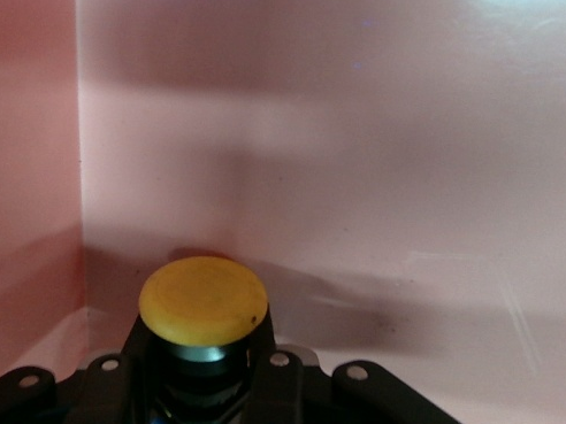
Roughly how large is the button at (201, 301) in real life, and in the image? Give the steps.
Actual size ≈ 3.9 cm
Opposite edges: (138, 301), (267, 301)
Size in the image = 267 - 138 = 129 px
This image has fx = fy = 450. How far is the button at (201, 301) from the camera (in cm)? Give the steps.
Depth = focal length × actual size / size in the image = 450 × 3.9 / 129 = 13.6 cm
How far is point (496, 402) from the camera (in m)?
0.144
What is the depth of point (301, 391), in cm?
10.6
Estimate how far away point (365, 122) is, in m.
0.123
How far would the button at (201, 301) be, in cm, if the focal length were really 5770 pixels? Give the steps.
Depth = focal length × actual size / size in the image = 5770 × 3.9 / 129 = 174.4 cm
